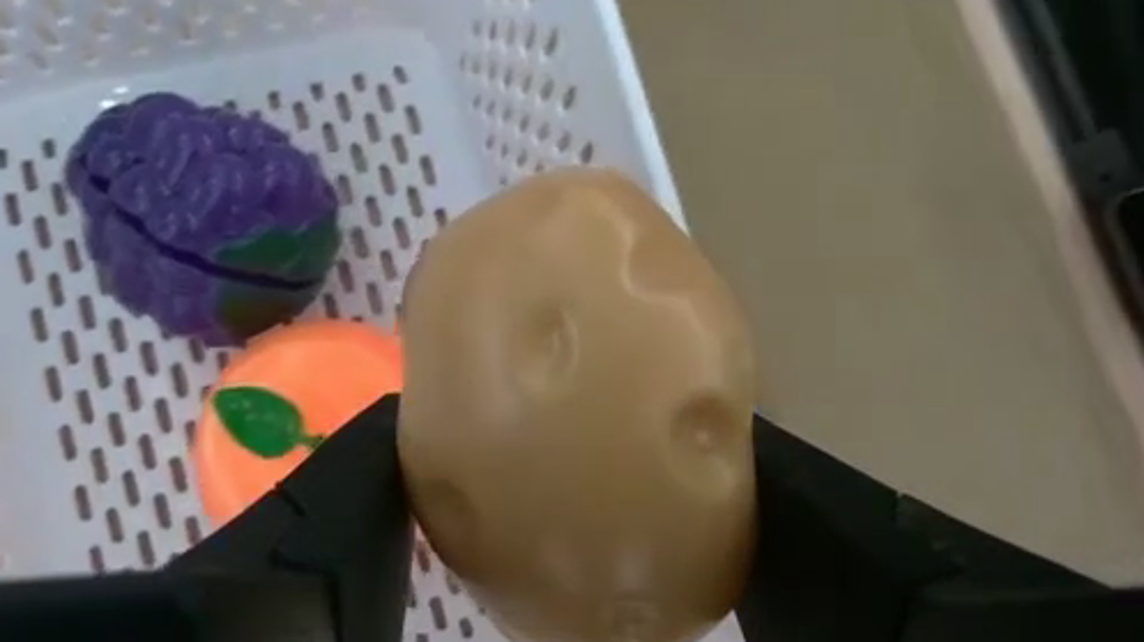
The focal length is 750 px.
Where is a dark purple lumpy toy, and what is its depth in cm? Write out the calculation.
Location: (206, 199)
Endpoints: (76, 143), (318, 285)
Size in pixels = sqrt((318 - 76)^2 + (285 - 143)^2) = 281 px
Real size: about 5.6 cm
Depth = focal length * real size / size in pixels = 750 * 5.6 / 281 = 14.9 cm
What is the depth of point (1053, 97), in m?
0.23
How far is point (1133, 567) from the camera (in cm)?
21.6
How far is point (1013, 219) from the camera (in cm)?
22.3
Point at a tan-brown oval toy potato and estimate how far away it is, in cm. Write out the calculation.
Location: (578, 394)
Endpoints: (401, 415), (751, 415)
Size in pixels = 751 - 401 = 350 px
Real size: about 3.9 cm
Depth = focal length * real size / size in pixels = 750 * 3.9 / 350 = 8.4 cm
